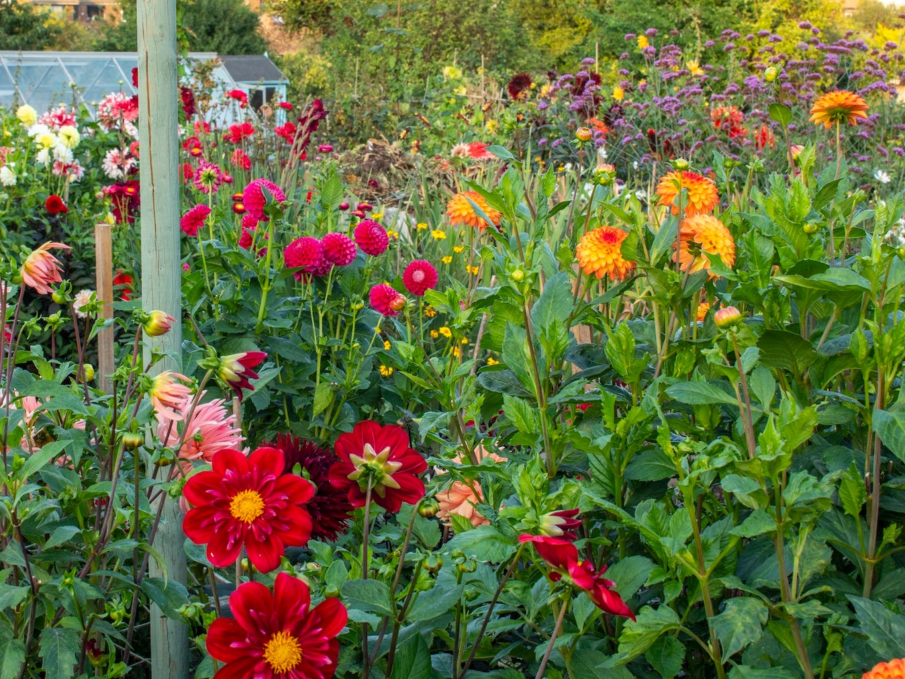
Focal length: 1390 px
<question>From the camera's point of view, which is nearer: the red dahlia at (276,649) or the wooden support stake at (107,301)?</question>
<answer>red dahlia</answer>
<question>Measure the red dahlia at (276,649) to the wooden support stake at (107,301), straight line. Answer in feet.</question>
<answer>2.2</answer>
